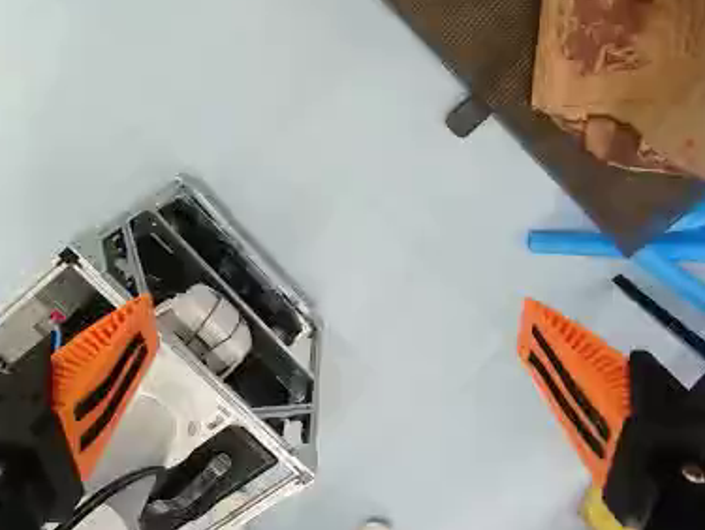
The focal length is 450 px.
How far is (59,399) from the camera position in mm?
125

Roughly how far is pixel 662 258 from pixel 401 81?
758mm

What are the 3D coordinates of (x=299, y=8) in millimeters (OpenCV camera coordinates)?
(-124, -598, 989)

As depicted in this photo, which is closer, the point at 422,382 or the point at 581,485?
the point at 422,382

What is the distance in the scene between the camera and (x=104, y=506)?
0.552 meters

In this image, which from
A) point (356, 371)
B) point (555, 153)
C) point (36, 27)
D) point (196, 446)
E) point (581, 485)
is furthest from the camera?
point (581, 485)

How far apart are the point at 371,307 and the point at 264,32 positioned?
779mm

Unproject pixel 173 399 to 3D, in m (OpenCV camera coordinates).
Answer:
(-0.276, 0.205, 0.711)

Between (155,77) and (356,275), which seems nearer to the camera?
(155,77)

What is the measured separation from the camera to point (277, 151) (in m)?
1.121

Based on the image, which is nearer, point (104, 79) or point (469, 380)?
point (104, 79)

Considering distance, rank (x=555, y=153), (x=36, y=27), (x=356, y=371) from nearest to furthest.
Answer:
(x=555, y=153), (x=36, y=27), (x=356, y=371)

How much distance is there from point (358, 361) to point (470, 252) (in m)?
0.464

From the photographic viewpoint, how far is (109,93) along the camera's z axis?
3.429 feet

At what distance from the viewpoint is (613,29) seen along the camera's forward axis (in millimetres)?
388

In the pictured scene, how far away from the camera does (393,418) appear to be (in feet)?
4.836

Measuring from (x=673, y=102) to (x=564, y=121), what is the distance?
0.137 meters

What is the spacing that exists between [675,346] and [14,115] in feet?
6.448

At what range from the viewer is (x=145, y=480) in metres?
0.626

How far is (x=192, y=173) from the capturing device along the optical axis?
1.136 meters

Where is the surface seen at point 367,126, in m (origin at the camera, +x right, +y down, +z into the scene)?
(0.037, -0.349, 1.108)

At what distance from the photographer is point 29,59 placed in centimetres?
100.5

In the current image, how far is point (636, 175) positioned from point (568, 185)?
0.080m
